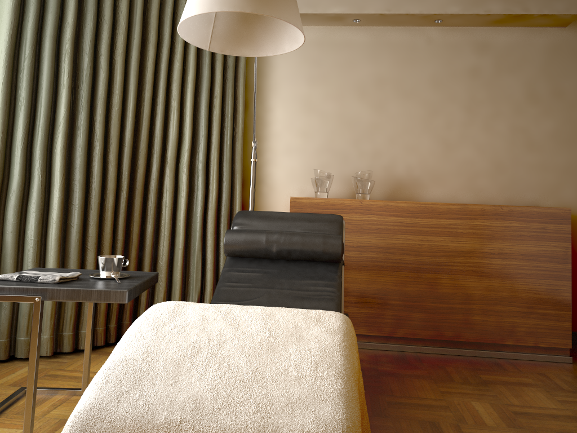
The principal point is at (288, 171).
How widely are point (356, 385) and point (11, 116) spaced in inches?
89.3

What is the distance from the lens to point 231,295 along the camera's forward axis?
218 centimetres

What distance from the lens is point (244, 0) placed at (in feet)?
5.13

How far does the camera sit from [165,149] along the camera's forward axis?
3.12m

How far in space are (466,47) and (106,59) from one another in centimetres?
241

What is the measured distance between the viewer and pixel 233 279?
7.47 feet

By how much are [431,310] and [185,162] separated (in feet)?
5.74

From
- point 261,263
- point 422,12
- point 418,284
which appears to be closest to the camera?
point 261,263

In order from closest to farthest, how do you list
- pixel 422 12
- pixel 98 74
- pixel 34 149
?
pixel 34 149 < pixel 98 74 < pixel 422 12

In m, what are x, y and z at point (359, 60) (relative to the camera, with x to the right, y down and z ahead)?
(0.51, -0.80, 3.59)

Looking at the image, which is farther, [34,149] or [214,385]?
[34,149]

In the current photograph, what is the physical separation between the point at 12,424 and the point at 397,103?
2.85 meters

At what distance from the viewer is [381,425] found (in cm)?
190

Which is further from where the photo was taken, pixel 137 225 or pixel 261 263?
pixel 137 225

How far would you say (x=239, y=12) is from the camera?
1959mm

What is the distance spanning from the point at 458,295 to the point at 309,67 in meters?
1.85

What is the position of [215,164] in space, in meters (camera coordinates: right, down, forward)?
(-0.48, -0.05, 3.25)

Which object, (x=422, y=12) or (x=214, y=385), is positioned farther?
(x=422, y=12)

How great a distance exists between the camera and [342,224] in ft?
8.25

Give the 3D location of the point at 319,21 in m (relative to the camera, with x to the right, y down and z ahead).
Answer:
(0.22, -1.07, 3.56)

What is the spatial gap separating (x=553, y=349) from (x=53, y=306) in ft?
9.19

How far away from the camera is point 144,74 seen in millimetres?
3016

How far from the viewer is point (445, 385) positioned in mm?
2403
